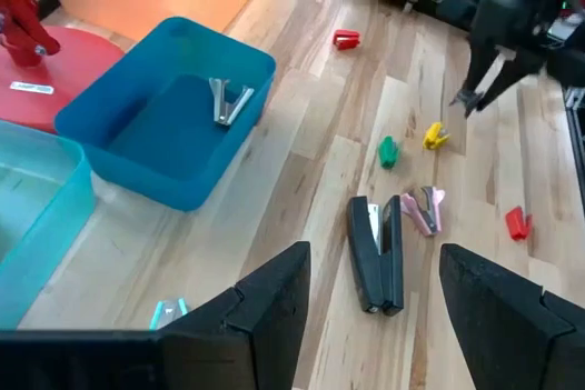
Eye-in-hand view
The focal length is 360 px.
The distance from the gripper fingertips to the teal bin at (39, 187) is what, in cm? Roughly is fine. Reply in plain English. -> The distance from the fingertips to the teal bin at (39, 187) is 36 centimetres.
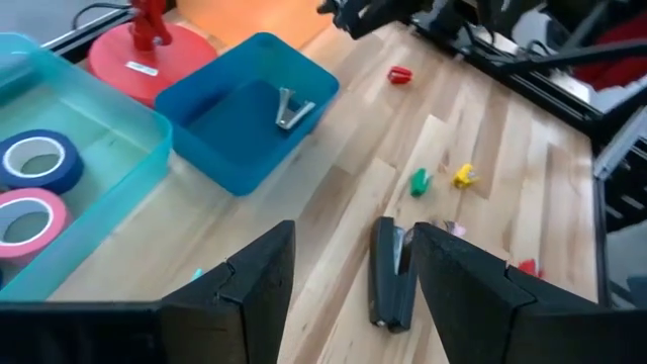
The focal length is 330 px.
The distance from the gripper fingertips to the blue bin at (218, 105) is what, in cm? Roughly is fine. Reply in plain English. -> The distance from the fingertips to the blue bin at (218, 105) is 36 centimetres.
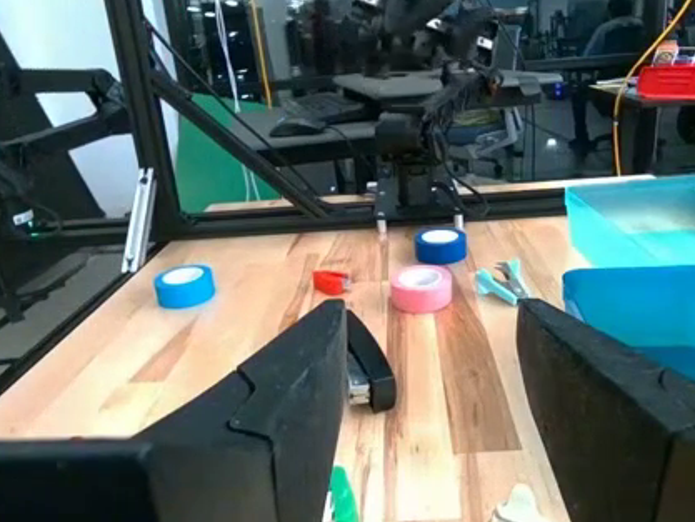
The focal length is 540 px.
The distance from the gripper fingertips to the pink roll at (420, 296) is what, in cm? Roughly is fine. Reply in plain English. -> The distance from the fingertips to the pink roll at (420, 296) is 41 centimetres.
